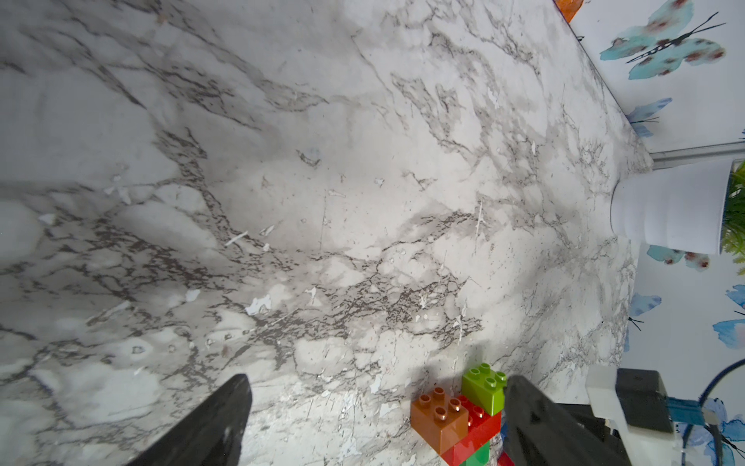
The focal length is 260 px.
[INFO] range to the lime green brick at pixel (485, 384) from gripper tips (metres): 0.17
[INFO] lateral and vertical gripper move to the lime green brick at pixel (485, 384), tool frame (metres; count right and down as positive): (0.09, 0.12)
